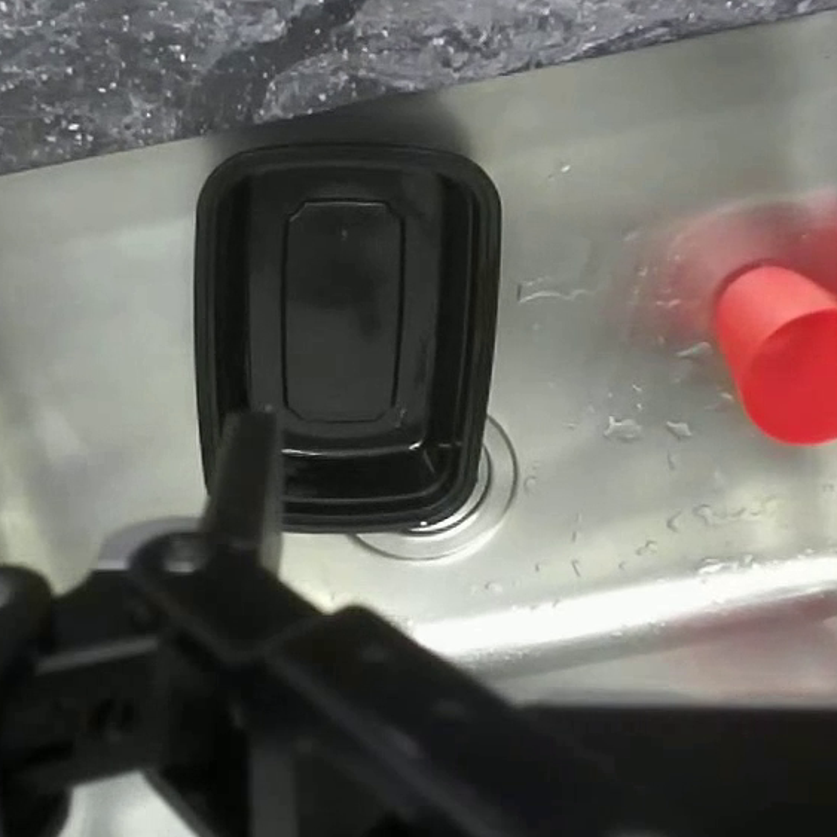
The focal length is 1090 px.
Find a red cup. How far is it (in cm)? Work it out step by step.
Location: (802, 354)
Edge pixels: (757, 425), (832, 293)
Size in pixels = sqrt((832 - 757)^2 + (425 - 293)^2) = 152 px
Actual size ≈ 7.3 cm
Distance = focal length * actual size / size in pixels = 1090 * 7.3 / 152 = 52.3 cm
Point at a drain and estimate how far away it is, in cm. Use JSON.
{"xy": [501, 498], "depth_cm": 66.4}
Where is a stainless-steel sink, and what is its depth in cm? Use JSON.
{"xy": [57, 364], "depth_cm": 61.2}
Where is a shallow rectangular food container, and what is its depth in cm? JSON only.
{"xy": [348, 304], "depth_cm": 60.4}
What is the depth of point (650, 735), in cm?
9.2
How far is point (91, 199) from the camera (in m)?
0.570
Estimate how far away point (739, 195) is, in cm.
58.3
